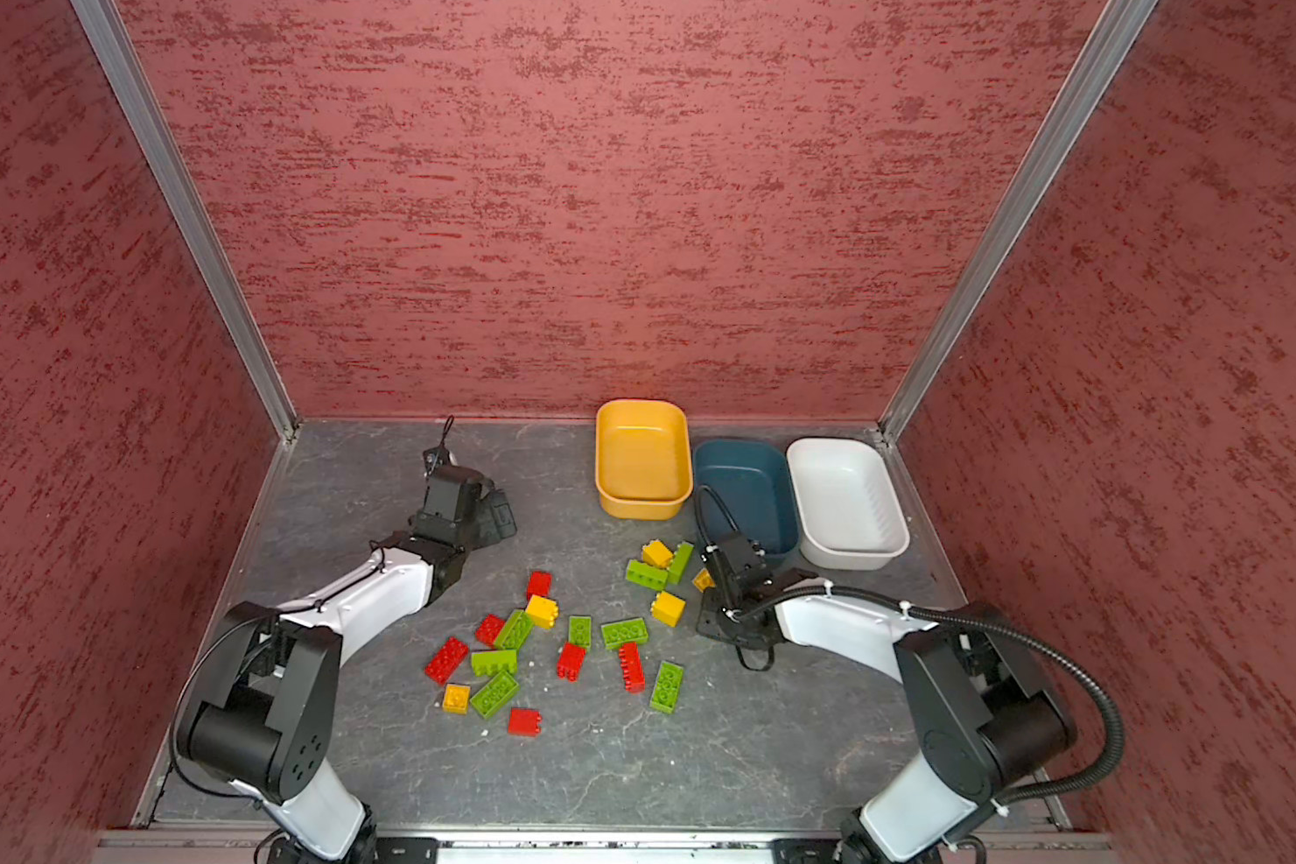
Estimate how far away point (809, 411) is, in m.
1.272
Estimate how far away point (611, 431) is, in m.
1.204
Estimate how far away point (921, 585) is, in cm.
101.9
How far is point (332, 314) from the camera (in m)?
1.084
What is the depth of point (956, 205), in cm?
94.1
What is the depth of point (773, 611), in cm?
68.0
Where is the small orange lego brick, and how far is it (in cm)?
(456, 699), 88.4 cm
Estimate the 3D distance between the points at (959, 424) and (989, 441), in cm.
8.5
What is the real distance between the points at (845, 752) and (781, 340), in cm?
67.1
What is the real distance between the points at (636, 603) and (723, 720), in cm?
21.0
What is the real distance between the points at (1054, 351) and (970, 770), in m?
0.677
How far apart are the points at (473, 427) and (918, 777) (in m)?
0.913
